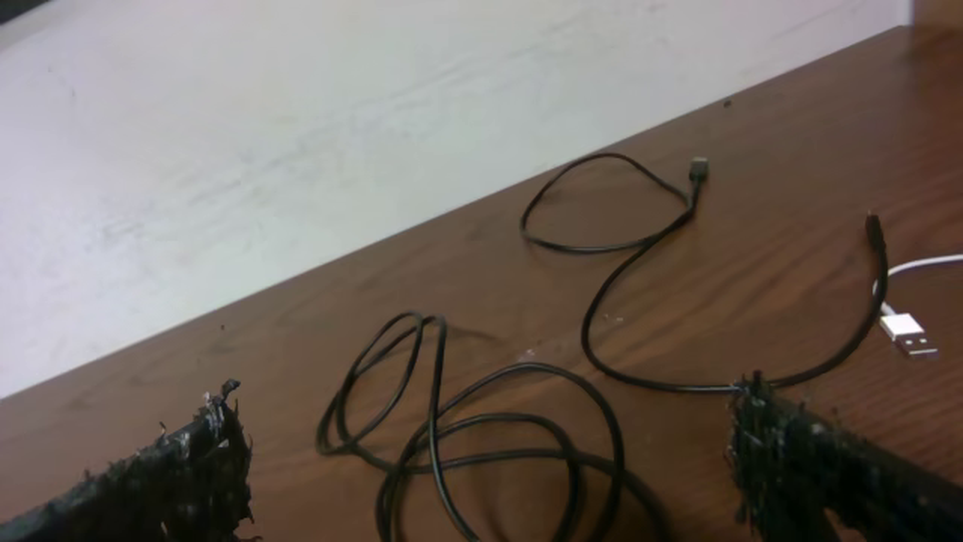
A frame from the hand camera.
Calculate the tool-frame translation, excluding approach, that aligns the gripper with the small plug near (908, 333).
Right 227 mm / down 66 mm.
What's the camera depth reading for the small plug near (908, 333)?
256 mm.
